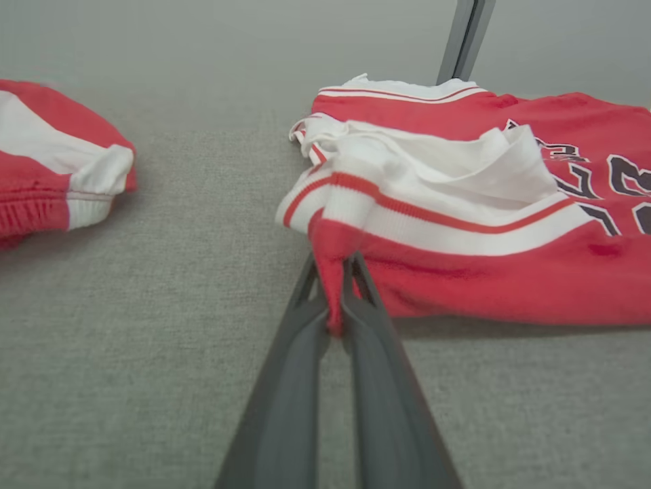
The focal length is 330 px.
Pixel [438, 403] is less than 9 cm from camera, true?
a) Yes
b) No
b)

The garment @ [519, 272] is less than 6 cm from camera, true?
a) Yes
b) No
b)

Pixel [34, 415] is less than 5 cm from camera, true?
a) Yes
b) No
b)

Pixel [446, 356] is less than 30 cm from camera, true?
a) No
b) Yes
b)

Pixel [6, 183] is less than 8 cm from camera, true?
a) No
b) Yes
a)

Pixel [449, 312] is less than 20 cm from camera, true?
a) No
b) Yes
b)

